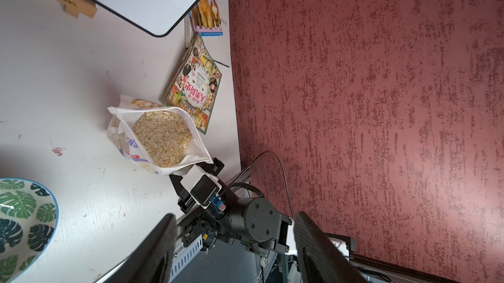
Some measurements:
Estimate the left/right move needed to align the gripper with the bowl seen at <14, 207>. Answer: About 30.3cm to the left, I think.
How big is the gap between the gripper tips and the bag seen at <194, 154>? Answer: Around 22.0cm to the bag seen at <194, 154>.
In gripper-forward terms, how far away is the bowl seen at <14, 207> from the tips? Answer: Around 11.3cm to go.
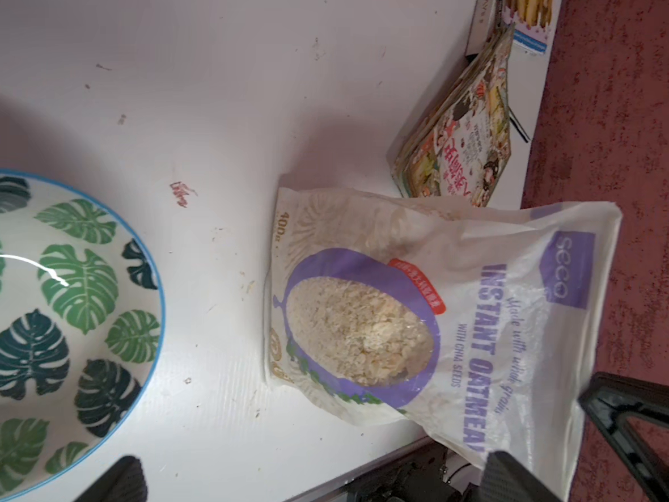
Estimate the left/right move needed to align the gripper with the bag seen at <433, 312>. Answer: About 6.2cm to the right, I think.
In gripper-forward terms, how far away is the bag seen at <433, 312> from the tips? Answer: Around 10.4cm to go.
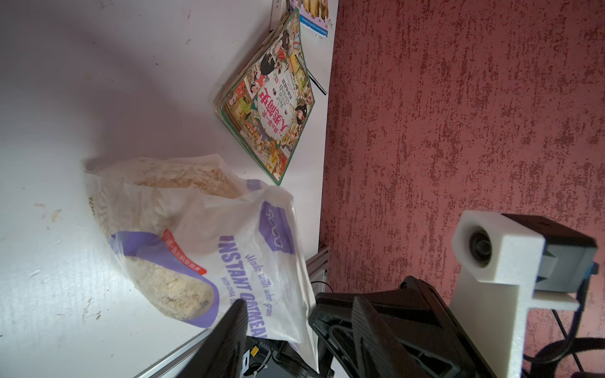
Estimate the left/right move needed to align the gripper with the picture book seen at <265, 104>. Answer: About 5.8cm to the left, I think.
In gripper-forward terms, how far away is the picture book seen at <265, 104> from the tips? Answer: Around 31.8cm to go.
